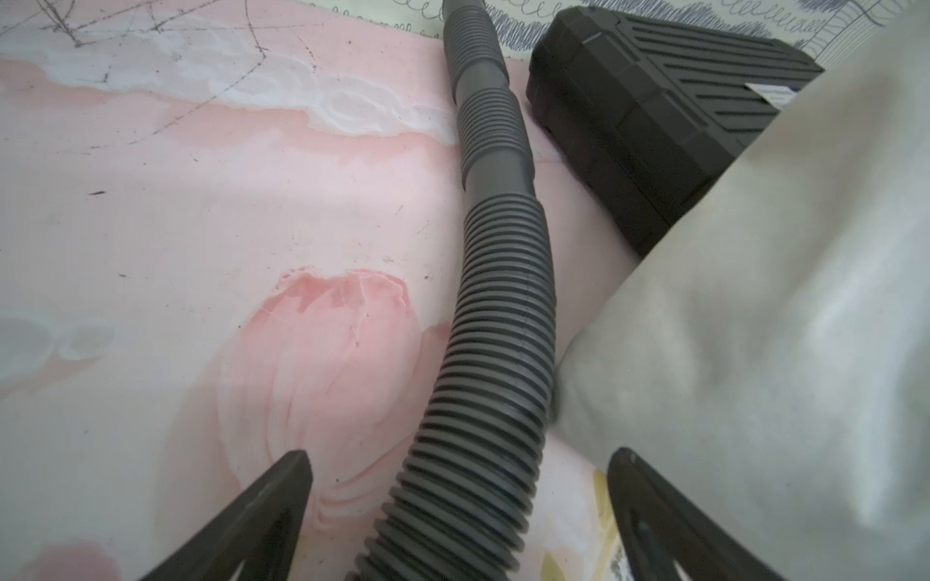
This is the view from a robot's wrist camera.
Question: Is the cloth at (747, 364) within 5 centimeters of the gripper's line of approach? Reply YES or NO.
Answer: NO.

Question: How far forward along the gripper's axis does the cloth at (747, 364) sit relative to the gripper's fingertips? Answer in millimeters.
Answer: Approx. 15 millimeters.

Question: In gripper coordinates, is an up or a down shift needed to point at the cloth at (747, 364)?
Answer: Up.

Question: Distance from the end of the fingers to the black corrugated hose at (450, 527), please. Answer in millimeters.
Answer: Approx. 15 millimeters.

